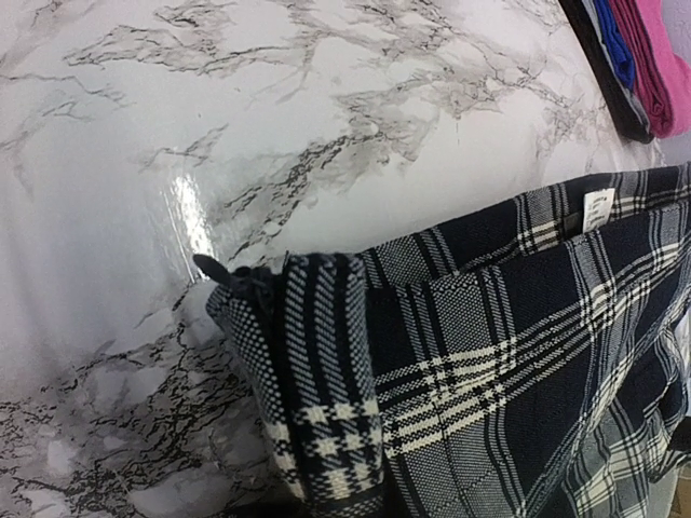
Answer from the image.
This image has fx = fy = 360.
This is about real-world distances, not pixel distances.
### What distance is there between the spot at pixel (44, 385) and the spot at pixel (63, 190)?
~6.7 centimeters

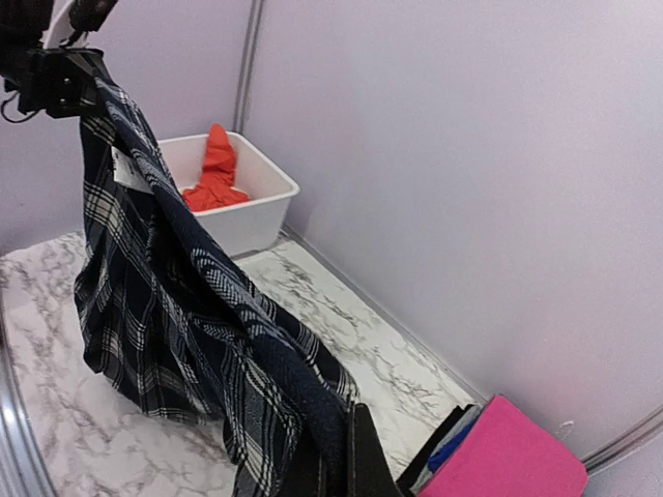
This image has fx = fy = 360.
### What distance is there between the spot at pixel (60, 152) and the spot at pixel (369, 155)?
~70.1 centimeters

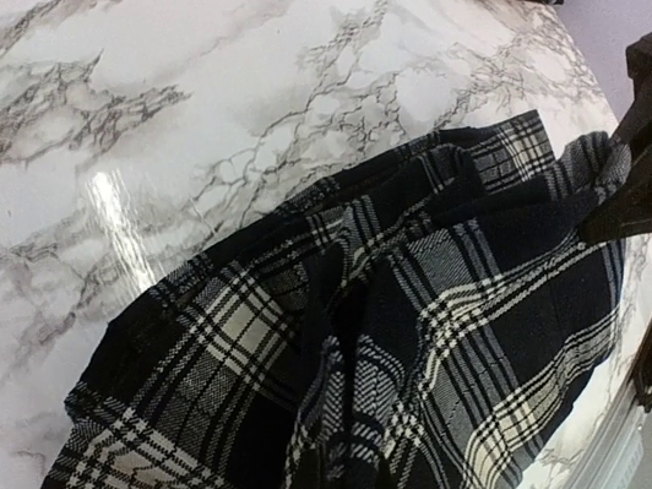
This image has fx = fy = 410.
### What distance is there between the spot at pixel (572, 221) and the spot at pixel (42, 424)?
~23.5 centimeters

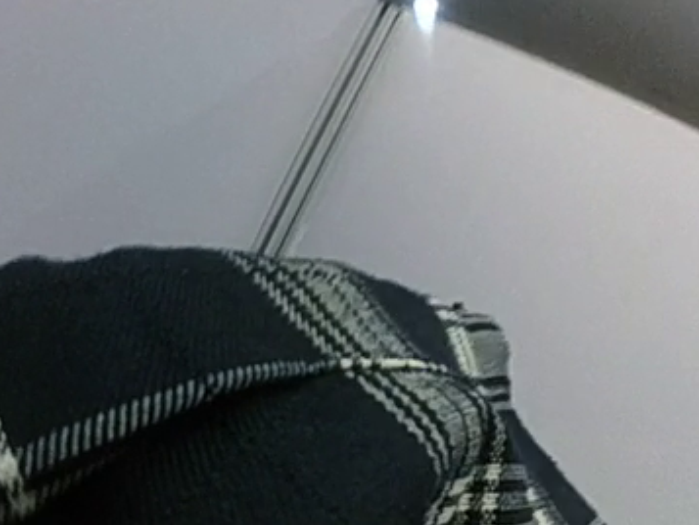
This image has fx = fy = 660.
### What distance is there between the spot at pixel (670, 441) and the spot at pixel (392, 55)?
~58.1 centimeters

